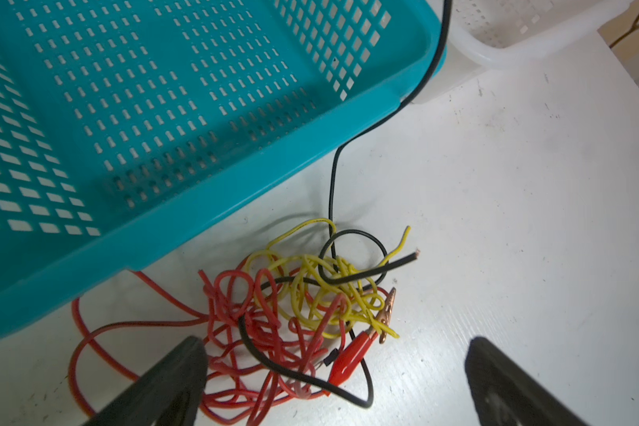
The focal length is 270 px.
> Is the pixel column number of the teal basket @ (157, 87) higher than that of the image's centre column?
no
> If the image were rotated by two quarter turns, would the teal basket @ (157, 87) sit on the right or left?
right
